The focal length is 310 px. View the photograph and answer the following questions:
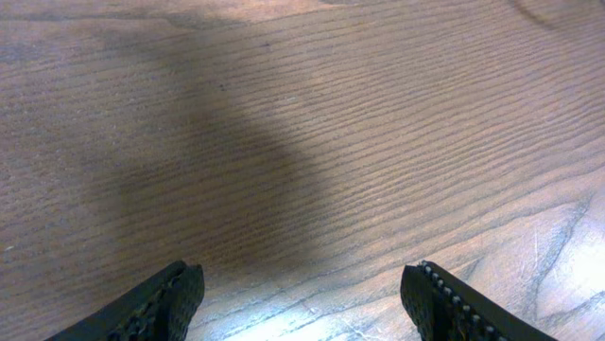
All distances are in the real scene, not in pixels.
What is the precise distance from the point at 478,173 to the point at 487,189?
1.2 cm

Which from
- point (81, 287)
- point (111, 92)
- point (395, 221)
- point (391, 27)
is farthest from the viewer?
point (391, 27)

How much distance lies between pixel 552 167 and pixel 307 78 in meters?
0.18

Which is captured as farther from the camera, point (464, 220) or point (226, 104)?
point (464, 220)

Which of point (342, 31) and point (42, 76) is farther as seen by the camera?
point (342, 31)

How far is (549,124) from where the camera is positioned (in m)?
0.22

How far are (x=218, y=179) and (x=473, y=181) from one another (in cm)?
15.6

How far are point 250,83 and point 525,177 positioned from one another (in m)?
0.19

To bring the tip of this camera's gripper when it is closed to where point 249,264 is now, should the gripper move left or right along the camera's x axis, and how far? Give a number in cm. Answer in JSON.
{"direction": "left", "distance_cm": 2.6}

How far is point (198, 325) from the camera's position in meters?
0.14

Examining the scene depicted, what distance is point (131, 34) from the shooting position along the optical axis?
0.526 feet

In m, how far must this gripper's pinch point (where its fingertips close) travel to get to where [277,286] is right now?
0.06

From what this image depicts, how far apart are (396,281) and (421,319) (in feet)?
0.24

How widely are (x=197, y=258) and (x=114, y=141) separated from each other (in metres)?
0.07

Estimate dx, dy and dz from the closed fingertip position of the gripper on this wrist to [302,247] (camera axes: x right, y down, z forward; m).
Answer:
(0.000, 0.006, 0.064)

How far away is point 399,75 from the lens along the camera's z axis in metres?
0.20

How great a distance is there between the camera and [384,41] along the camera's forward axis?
202mm

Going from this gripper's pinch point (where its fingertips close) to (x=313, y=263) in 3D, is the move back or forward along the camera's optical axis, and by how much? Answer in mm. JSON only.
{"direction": "forward", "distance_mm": 63}

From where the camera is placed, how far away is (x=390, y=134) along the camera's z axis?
0.19m

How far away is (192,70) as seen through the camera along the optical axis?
0.16 meters

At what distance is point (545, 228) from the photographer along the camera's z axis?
0.20 metres

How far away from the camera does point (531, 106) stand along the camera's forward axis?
8.80 inches

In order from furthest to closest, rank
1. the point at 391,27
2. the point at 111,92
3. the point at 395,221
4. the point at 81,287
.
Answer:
the point at 391,27
the point at 395,221
the point at 111,92
the point at 81,287

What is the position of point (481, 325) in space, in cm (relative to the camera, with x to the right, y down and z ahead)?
(3.8, 3.3, 6.5)

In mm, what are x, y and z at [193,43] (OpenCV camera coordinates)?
(-61, -70, 168)

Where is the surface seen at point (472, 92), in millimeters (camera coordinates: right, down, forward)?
(116, -55, 212)
